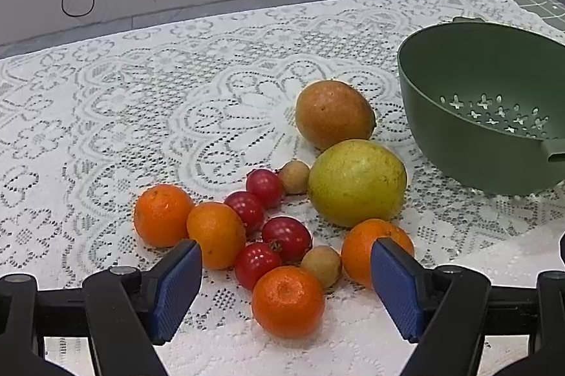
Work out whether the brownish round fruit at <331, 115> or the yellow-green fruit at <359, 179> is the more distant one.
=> Between the yellow-green fruit at <359, 179> and the brownish round fruit at <331, 115>, the one that lies farther from the camera is the brownish round fruit.
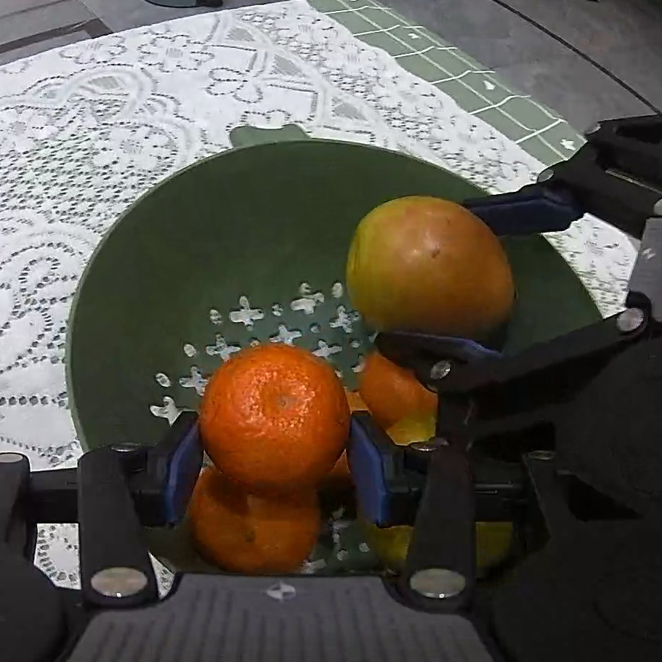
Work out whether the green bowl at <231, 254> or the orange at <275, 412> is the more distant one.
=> Between the orange at <275, 412> and the green bowl at <231, 254>, the one that lies farther from the camera is the green bowl.
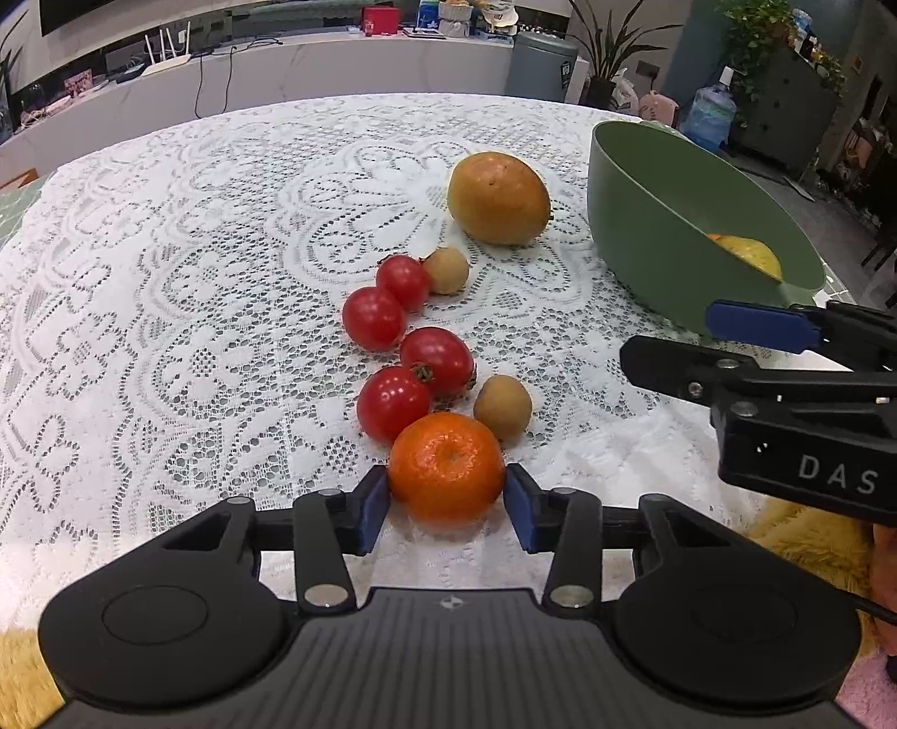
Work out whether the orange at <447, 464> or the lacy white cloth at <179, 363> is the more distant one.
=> Between the lacy white cloth at <179, 363> and the orange at <447, 464>, the one that lies farther from the camera is the lacy white cloth.
